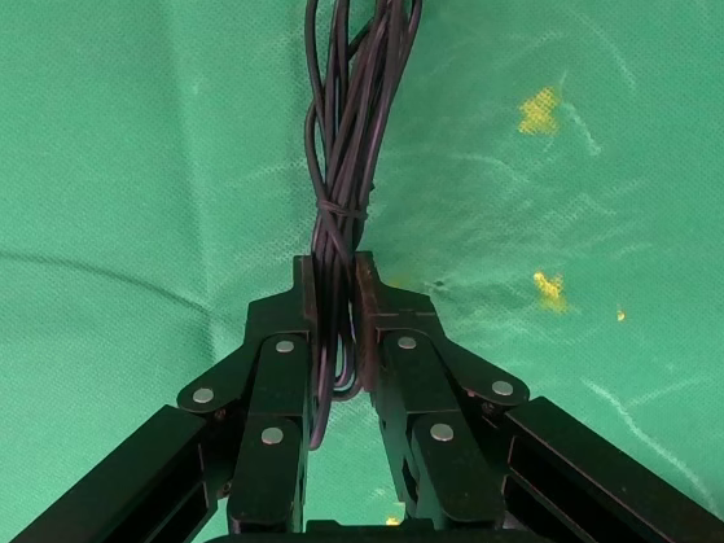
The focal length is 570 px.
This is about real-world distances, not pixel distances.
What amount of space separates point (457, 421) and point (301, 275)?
0.065 meters

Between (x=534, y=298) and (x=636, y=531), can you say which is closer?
(x=636, y=531)

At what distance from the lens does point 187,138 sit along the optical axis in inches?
6.74

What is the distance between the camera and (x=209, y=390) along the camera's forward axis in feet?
0.330

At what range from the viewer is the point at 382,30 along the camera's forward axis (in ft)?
0.457

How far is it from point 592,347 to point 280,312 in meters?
0.124

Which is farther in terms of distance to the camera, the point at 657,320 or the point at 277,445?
the point at 657,320

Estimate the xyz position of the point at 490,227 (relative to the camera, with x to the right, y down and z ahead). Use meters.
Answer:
(0.041, -0.014, 0.190)

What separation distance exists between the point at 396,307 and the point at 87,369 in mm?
113

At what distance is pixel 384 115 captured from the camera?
14.3 cm

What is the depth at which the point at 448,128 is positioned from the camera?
0.598 feet

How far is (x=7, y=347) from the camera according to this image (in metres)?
0.174

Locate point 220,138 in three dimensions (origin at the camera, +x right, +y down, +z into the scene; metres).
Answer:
(-0.044, -0.042, 0.173)

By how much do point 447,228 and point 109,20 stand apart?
0.123m

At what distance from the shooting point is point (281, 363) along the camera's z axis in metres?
0.107

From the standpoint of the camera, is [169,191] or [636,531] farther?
[169,191]

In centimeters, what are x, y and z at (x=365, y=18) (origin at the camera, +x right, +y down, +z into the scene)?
(0.1, -7.6, 17.0)

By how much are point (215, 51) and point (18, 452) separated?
14.9 cm

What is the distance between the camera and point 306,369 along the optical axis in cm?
10.5

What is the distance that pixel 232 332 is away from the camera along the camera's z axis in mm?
184

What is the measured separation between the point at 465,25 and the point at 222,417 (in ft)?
0.465
